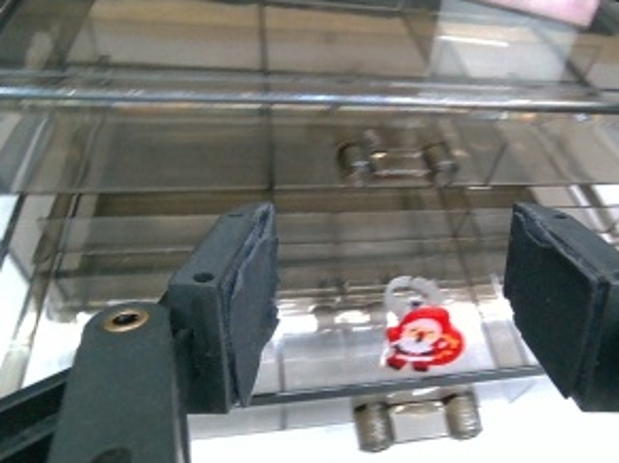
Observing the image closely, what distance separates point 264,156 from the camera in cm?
13.3

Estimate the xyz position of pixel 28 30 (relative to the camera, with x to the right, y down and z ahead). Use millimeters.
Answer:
(-86, -62, 152)

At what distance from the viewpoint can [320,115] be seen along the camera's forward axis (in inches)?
4.89

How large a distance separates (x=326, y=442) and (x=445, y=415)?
0.188ft

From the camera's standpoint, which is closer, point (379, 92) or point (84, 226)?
point (379, 92)

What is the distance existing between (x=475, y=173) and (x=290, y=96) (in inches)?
2.59

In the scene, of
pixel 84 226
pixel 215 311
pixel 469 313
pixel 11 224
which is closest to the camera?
pixel 215 311

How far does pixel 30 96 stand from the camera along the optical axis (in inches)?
4.50

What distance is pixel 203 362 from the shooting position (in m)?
0.076

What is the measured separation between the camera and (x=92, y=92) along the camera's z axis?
4.53 inches

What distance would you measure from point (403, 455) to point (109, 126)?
14.1 centimetres

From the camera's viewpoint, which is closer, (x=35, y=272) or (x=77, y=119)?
(x=77, y=119)

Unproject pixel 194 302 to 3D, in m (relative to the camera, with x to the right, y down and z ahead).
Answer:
(-0.017, 0.011, 0.074)

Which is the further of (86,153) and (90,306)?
(90,306)

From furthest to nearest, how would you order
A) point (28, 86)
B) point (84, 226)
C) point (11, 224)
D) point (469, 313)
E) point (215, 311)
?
point (469, 313)
point (84, 226)
point (11, 224)
point (28, 86)
point (215, 311)

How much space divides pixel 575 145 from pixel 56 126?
0.149 meters

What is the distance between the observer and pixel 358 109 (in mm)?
123

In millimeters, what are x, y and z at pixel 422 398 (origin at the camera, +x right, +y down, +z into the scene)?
(31, 45, 122)

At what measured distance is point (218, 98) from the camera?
0.387 ft

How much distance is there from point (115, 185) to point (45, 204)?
0.033 meters

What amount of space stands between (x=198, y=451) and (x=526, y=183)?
14.5cm

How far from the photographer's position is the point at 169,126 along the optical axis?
0.123 meters

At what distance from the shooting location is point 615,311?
0.068m
